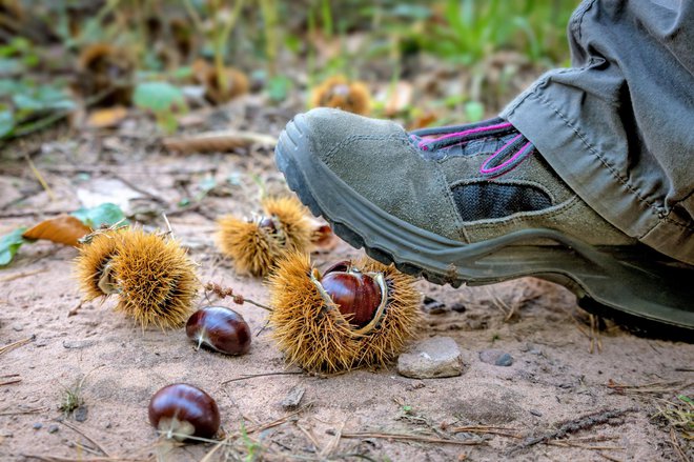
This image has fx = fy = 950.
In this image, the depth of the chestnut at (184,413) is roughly 38.6 centimetres.
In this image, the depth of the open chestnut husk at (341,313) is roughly 43.8 centimetres.
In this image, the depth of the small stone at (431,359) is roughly 44.8 centimetres.
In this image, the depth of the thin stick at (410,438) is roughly 40.1 centimetres.
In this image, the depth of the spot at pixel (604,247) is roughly 48.9 centimetres.
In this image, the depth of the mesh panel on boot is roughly 48.2 centimetres.
